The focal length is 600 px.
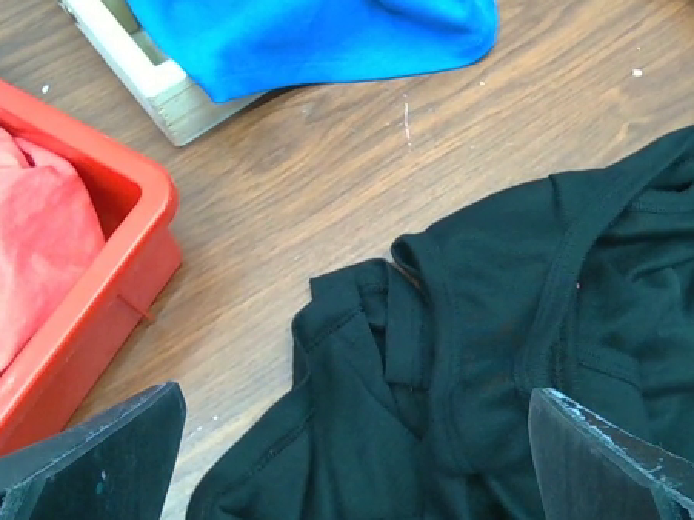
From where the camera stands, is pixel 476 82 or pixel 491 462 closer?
pixel 491 462

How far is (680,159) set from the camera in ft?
1.079

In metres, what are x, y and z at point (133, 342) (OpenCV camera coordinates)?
(-0.120, 0.047, 0.342)

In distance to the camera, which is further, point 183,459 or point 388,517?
point 183,459

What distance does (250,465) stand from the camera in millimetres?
299

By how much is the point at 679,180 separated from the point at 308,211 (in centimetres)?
21.4

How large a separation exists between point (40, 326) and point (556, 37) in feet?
1.184

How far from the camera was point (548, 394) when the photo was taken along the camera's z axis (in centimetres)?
13.0

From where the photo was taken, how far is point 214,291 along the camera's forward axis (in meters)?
0.351

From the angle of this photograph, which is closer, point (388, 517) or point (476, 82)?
point (388, 517)

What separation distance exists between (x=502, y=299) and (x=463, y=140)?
125mm

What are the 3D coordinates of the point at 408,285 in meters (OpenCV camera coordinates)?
(0.034, 0.014, 0.328)

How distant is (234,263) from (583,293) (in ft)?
0.644

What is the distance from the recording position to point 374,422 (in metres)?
0.301

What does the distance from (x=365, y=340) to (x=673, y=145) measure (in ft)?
0.675

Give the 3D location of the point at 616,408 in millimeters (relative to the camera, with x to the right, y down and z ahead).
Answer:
(128, 70, 273)

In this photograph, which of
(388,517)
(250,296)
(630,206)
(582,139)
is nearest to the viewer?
(388,517)

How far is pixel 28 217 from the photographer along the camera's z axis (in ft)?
0.957

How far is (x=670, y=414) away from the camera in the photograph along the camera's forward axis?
0.918 ft

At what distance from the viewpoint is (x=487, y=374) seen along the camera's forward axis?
26.4cm

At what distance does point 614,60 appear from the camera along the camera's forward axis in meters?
0.399

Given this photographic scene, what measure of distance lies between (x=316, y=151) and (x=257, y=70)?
0.058 m

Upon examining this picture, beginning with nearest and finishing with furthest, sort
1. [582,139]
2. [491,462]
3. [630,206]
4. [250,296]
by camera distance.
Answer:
[491,462], [630,206], [250,296], [582,139]
